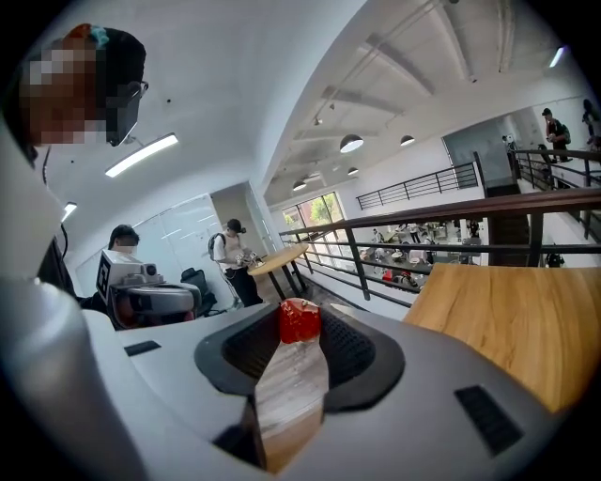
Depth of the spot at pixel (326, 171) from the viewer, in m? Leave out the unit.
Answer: 5.16
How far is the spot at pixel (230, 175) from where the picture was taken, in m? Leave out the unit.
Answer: 2.36
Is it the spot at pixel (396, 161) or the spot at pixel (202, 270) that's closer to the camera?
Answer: spot at pixel (202, 270)
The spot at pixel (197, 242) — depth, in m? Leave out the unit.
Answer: 2.19
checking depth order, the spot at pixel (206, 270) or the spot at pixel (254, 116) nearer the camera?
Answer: spot at pixel (254, 116)
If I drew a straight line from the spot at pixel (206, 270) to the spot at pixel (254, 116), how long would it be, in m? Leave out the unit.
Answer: 2.60
